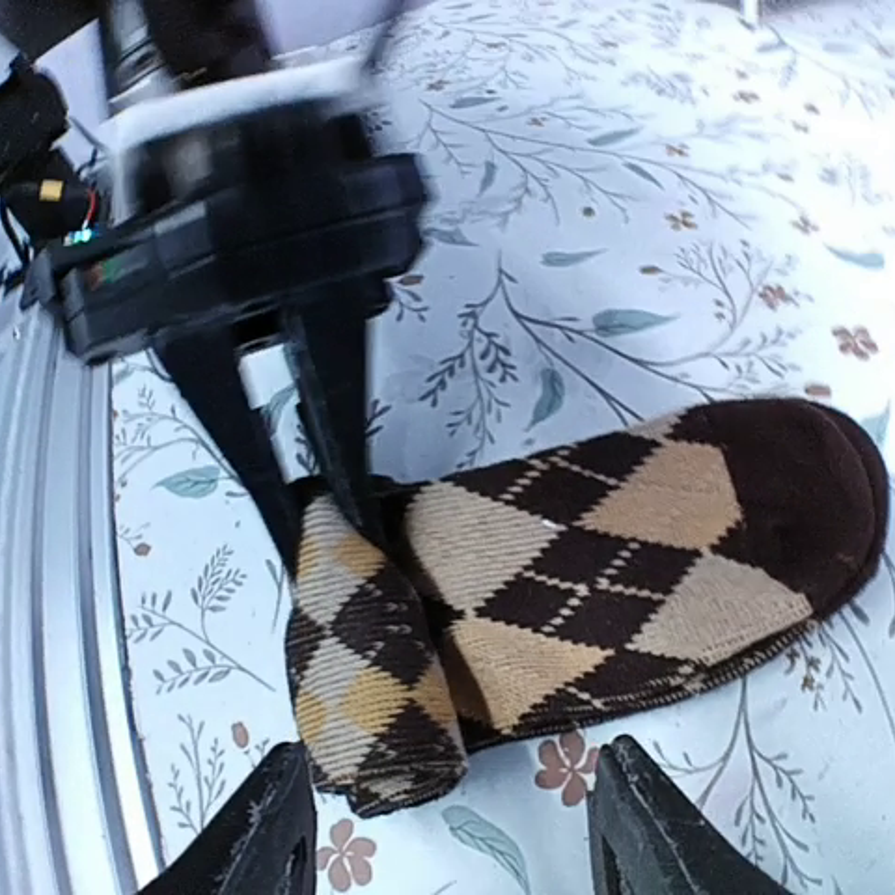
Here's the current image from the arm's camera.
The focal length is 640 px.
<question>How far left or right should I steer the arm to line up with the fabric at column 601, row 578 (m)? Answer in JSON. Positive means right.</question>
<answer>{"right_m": 0.038}</answer>
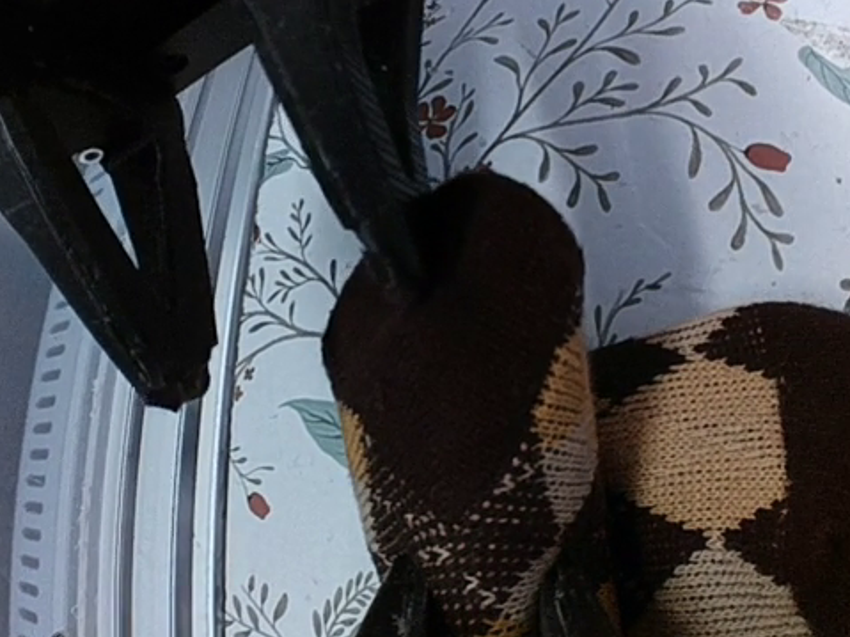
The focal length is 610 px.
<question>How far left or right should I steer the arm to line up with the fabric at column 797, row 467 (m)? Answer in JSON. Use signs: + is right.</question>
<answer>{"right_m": 0.050}</answer>
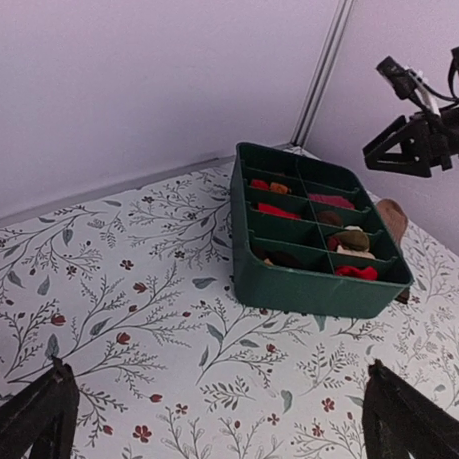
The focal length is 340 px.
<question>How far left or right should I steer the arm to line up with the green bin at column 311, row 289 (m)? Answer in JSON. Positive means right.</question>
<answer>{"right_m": 0.108}</answer>
